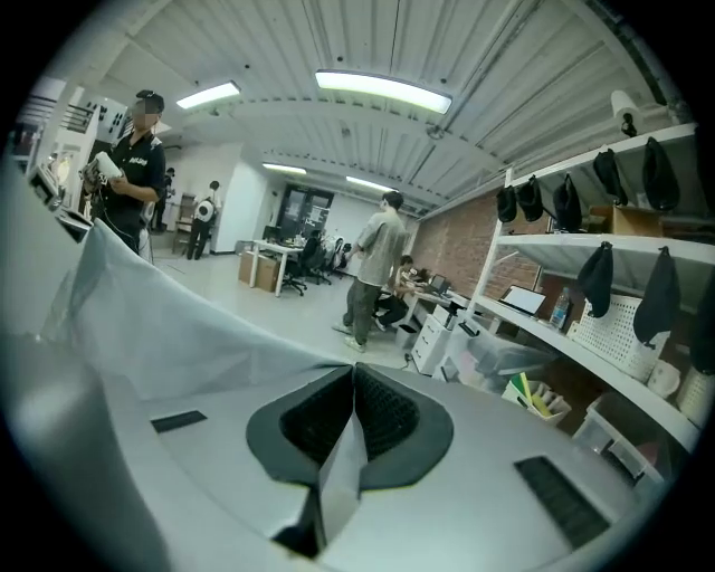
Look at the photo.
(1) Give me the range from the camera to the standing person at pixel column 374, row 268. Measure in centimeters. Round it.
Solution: 155 centimeters
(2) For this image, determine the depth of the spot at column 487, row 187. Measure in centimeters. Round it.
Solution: 183 centimeters
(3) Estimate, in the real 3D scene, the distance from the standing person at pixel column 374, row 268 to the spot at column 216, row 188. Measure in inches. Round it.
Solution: 137 inches
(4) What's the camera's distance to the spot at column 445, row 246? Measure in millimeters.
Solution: 2977 millimeters
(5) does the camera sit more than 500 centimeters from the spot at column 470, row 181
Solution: no
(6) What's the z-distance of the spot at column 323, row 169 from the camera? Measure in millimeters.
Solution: 3551 millimeters
